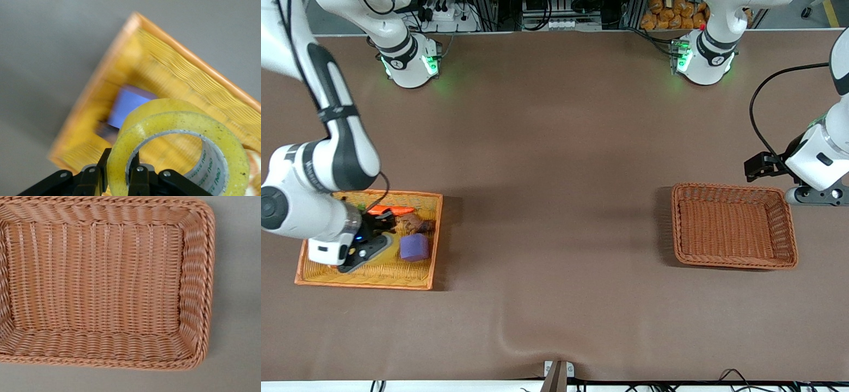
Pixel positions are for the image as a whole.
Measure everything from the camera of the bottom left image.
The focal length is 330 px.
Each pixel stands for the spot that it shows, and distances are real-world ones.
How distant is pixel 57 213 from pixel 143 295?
0.586ft

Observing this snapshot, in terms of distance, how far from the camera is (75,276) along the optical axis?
0.524 meters

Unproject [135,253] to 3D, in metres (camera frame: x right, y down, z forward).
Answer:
(0.008, -0.063, 0.510)

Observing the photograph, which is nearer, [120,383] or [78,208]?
[78,208]

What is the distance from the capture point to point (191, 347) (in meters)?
0.493

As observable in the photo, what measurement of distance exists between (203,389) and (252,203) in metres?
0.306

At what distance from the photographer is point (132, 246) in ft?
1.669

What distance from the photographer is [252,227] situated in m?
0.496

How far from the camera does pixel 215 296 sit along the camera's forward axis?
521mm

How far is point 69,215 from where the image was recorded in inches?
19.06

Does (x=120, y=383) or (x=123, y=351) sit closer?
(x=123, y=351)

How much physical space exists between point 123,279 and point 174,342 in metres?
0.128

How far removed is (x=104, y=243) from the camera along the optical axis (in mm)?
511

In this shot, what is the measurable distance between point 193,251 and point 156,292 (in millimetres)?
86

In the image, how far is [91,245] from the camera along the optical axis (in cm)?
51.3

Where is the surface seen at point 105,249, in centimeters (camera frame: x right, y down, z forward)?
(-3.8, -6.8, 51.2)

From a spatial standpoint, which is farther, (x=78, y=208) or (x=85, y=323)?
(x=85, y=323)
